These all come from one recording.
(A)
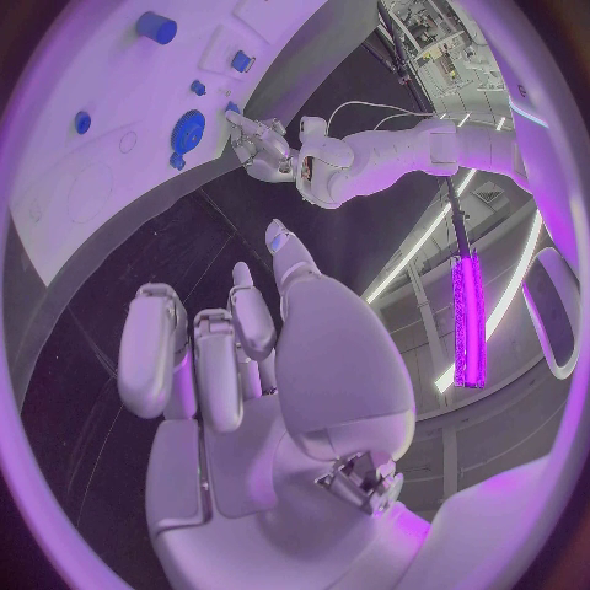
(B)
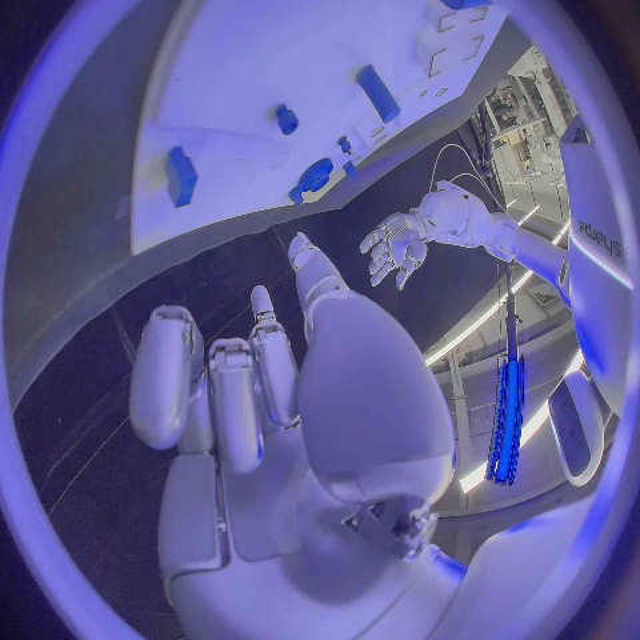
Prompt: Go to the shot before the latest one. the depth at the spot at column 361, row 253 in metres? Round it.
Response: 1.21

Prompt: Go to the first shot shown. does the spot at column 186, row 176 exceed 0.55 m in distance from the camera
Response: No

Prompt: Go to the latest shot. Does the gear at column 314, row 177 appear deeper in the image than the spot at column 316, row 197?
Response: No

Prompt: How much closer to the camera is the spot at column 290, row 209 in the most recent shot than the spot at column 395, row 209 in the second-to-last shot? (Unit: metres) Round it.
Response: 0.69

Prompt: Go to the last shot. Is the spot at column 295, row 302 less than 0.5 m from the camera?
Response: No

